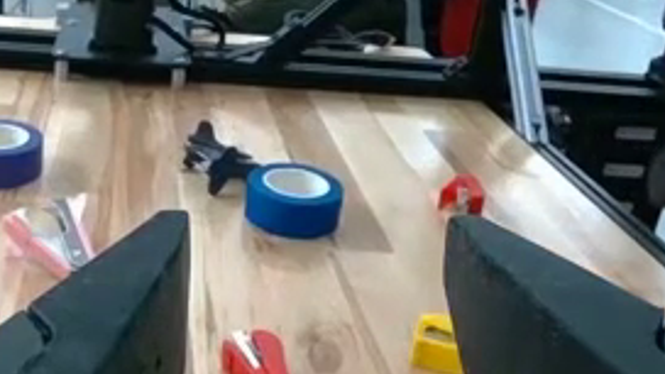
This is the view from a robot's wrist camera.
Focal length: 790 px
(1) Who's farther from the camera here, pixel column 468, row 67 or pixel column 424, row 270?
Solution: pixel column 468, row 67
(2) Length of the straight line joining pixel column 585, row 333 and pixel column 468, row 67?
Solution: 75.7 centimeters
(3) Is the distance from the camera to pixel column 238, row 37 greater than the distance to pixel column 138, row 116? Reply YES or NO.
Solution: YES
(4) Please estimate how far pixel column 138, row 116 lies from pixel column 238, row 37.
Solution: 20.3 centimeters
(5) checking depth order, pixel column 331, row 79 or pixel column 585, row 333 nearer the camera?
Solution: pixel column 585, row 333
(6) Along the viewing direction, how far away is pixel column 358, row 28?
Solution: 88.5 centimeters
